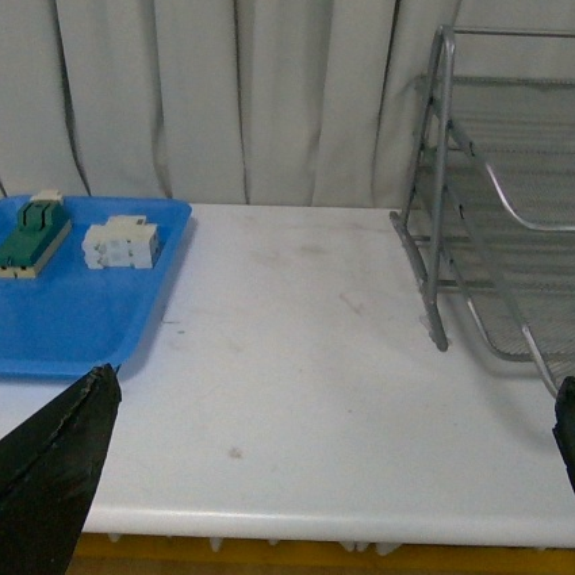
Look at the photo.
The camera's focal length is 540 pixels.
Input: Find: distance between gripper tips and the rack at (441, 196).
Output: approximately 43 centimeters
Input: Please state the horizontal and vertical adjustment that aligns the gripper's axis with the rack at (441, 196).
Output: 14 centimeters to the right; 13 centimeters down
